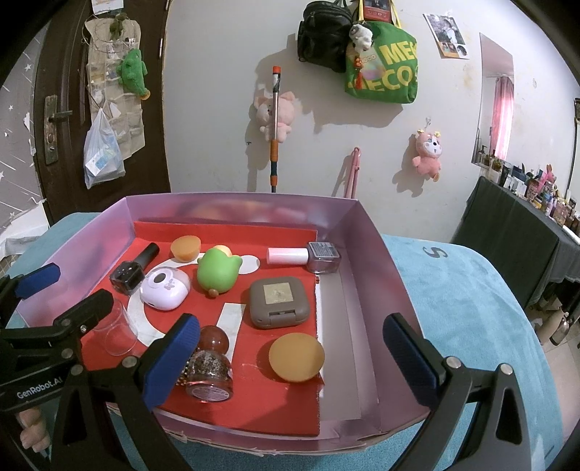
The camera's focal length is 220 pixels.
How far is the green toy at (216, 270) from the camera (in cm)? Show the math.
True size ≈ 4.1 cm
Edge pixels: (207, 292), (224, 252)
Apparent size = √((224 − 207)² + (292 − 252)²) = 43 px
Depth = focal length × true size / apparent size = 220 × 4.1 / 43 = 21.0 cm
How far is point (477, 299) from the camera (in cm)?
20.0
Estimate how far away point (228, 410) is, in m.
0.115
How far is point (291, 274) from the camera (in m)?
0.227
